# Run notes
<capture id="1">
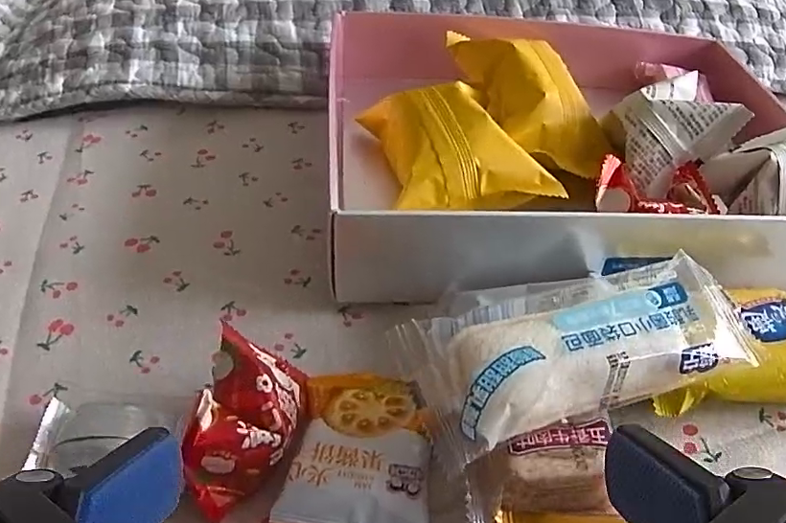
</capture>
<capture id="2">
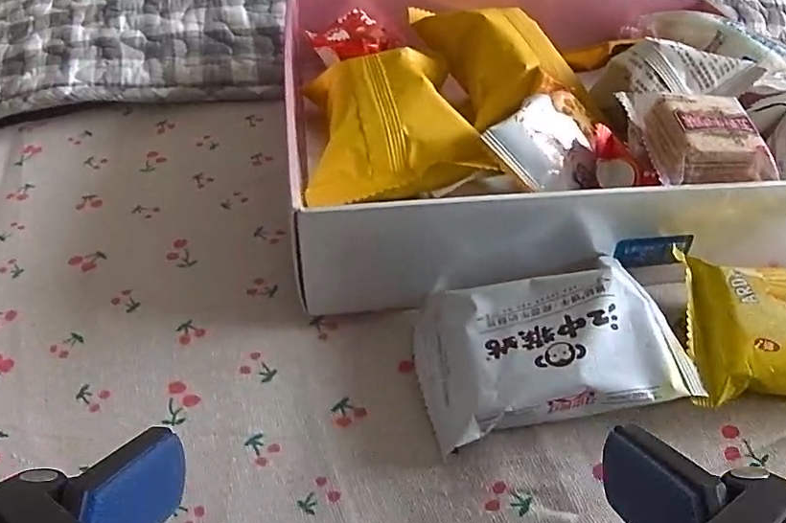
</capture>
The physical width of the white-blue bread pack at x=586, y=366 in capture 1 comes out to 45 millimeters.
